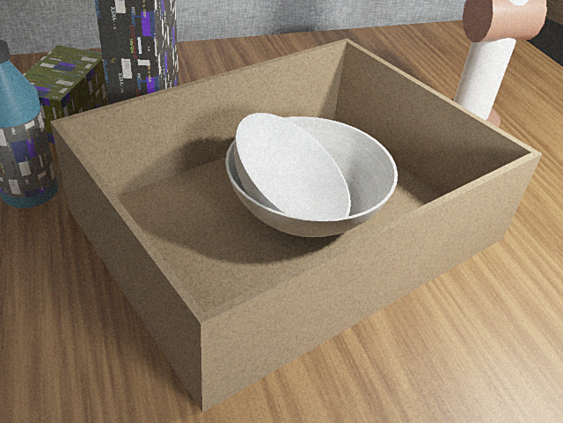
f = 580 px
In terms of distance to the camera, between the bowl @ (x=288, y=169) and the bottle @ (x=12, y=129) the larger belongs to the bowl.
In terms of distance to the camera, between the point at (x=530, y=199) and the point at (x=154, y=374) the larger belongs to the point at (x=530, y=199).
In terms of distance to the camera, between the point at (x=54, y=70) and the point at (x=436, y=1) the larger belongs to the point at (x=436, y=1).
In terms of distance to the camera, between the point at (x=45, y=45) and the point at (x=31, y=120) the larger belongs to the point at (x=45, y=45).
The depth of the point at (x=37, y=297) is 22.1 inches.
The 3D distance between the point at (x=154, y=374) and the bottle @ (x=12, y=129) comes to 11.5 inches.
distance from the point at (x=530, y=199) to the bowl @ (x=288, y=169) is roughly 12.1 inches
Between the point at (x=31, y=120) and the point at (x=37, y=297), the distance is 7.3 inches.
